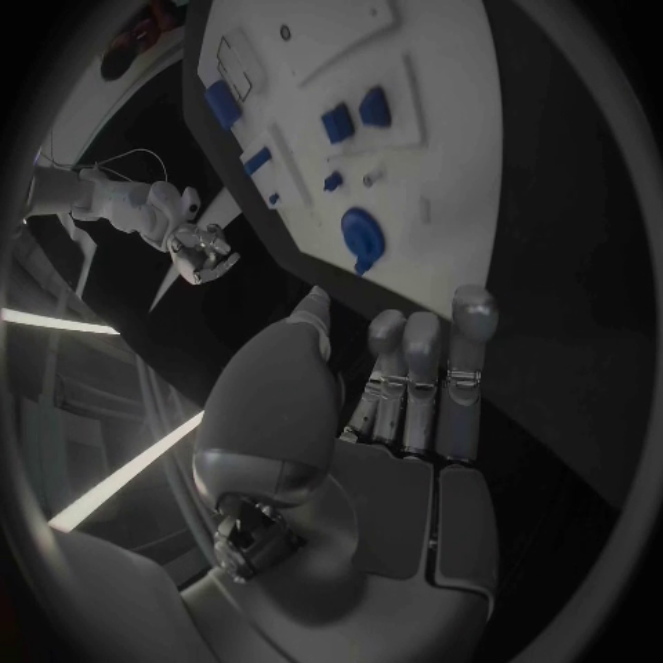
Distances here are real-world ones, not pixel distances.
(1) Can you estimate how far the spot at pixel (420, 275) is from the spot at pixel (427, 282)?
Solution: 10 millimetres
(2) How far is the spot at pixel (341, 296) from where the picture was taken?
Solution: 434 millimetres
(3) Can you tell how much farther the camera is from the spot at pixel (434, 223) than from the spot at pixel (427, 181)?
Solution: 21 millimetres
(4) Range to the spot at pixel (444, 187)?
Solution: 110 millimetres
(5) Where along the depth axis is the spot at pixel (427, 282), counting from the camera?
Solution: 194 millimetres
